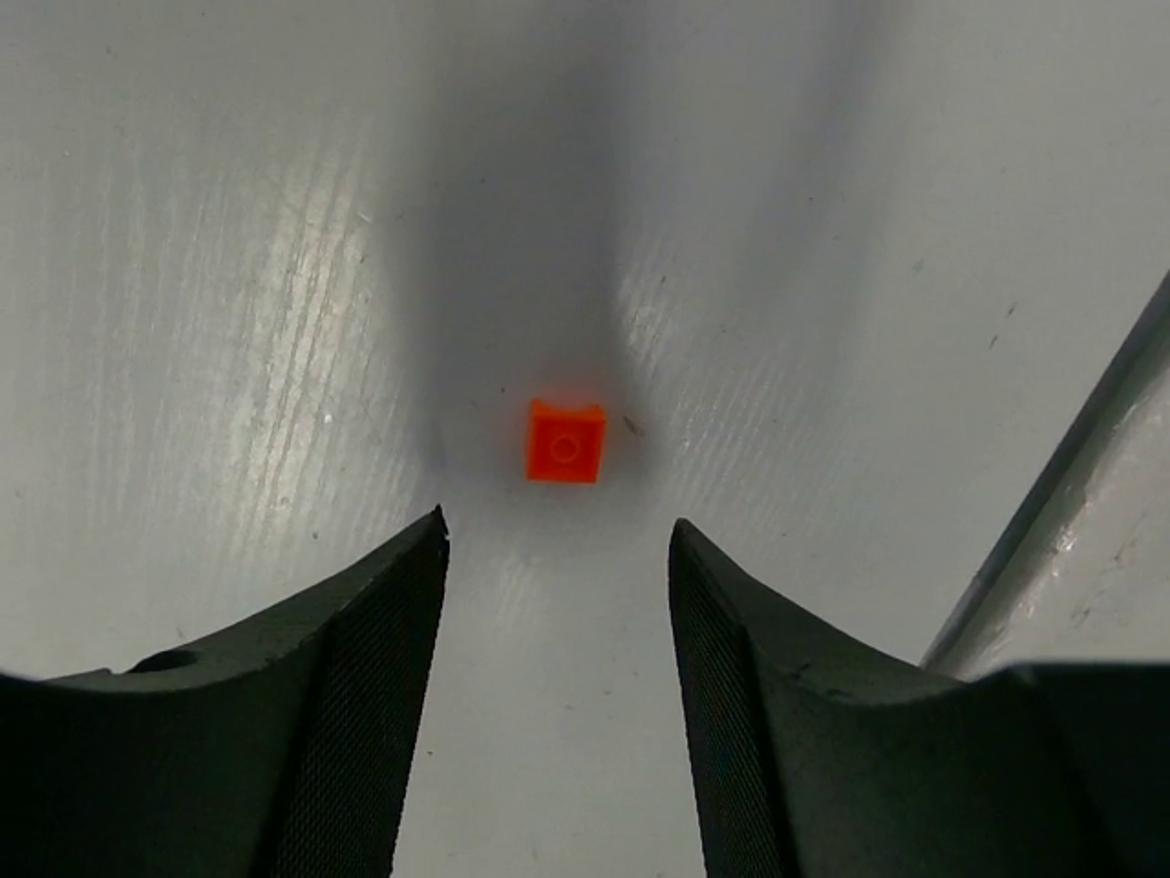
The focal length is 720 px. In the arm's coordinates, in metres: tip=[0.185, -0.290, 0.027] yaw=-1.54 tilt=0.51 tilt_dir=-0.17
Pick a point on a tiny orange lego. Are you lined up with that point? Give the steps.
Tiny orange lego: at (567, 438)
Going straight down, the gripper lands at: (548, 484)
Gap right in the image ~ 0.004 m
Gap up in the image ~ 0.015 m
Image right, in the arm's axes = (cos(yaw), sin(yaw)) = (cos(-1.54), sin(-1.54)) = (0.031, -1.000)
Image up, in the arm's axes = (-sin(yaw), cos(yaw)) = (1.000, 0.031)
Move = gap right * image right + gap up * image up = 0.004 * (0.031, -1.000) + 0.015 * (1.000, 0.031) = (0.015, -0.004) m
New position = tip + move = (0.185, -0.290) + (0.015, -0.004) = (0.200, -0.294) m
Length of the move = sqrt(0.015**2 + (-0.004)**2) = 0.016 m
Lined up (within 0.02 m)? 0.016 < 0.02, so yes
